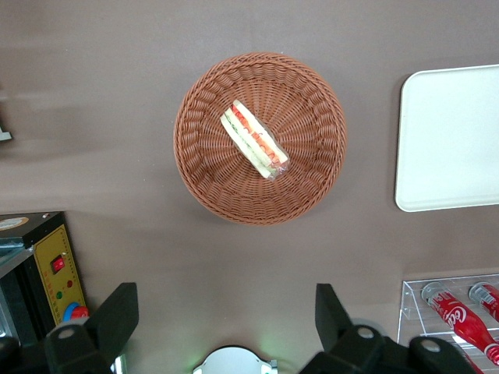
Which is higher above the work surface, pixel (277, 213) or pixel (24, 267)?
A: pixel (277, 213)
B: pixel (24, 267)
B
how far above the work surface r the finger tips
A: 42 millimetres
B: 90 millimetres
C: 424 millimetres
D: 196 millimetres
C
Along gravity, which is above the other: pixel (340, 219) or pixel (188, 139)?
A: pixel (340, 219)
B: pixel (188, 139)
B
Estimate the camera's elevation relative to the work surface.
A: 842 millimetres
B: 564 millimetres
B
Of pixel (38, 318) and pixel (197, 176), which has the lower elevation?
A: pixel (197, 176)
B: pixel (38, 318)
A
